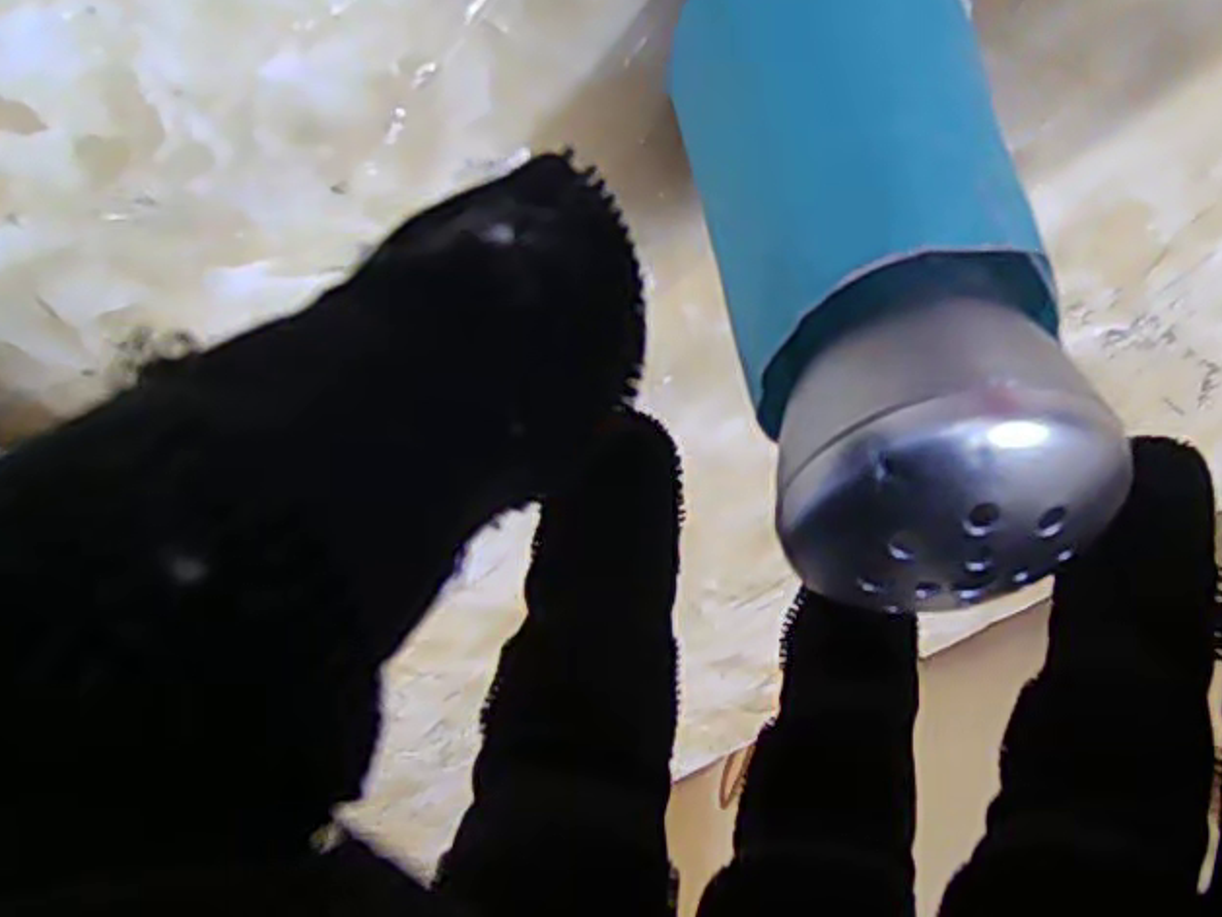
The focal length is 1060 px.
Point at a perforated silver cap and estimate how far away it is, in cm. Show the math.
Pixel: (958, 473)
Edge pixels: (778, 509), (1101, 401)
Size in pixels = √((1101 - 778)² + (509 - 401)²) = 341 px
Real size ≈ 3.4 cm
Depth = focal length × real size / size in pixels = 1060 × 3.4 / 341 = 10.6 cm
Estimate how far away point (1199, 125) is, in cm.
19.1
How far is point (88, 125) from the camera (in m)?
0.153
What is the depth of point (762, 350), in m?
0.119
